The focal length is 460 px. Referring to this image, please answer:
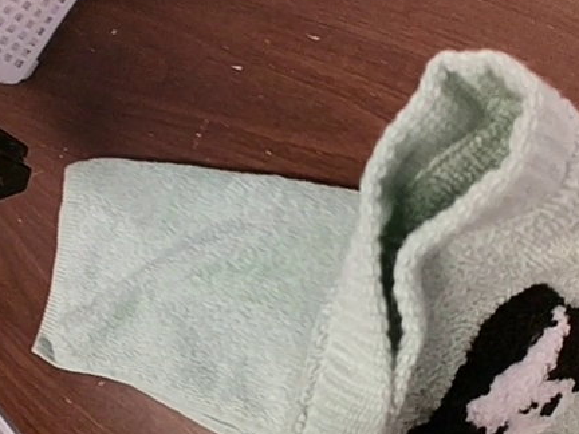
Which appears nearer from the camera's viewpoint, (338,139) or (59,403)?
(338,139)

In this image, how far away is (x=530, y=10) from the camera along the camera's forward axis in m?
0.200

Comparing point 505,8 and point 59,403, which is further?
point 59,403

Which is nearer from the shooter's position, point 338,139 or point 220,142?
point 338,139

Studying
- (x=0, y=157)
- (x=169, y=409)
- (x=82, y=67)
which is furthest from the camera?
(x=82, y=67)

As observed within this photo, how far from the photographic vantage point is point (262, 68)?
24.6 cm

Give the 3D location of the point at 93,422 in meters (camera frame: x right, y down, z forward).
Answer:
(-0.120, 0.123, 0.238)

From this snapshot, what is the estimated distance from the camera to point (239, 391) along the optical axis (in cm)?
20.5

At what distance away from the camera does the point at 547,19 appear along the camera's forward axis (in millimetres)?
196

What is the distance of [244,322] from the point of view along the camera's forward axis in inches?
8.35

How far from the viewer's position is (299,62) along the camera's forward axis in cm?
23.9

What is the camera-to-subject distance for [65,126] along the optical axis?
0.979 ft

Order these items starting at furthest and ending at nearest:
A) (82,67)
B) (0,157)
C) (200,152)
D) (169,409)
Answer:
(82,67), (200,152), (169,409), (0,157)

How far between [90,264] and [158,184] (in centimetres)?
6.5

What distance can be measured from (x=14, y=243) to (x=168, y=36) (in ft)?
0.608

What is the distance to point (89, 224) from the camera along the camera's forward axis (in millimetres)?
260

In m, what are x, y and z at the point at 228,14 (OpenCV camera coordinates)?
(-0.038, -0.128, 0.265)

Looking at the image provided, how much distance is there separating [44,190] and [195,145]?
129mm

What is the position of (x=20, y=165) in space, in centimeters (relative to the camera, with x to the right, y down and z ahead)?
(-13.5, -2.8, 20.1)

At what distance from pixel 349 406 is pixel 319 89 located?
0.189 meters

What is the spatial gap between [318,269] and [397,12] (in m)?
0.144

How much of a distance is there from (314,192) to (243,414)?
0.365 ft

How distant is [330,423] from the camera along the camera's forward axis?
0.232 ft
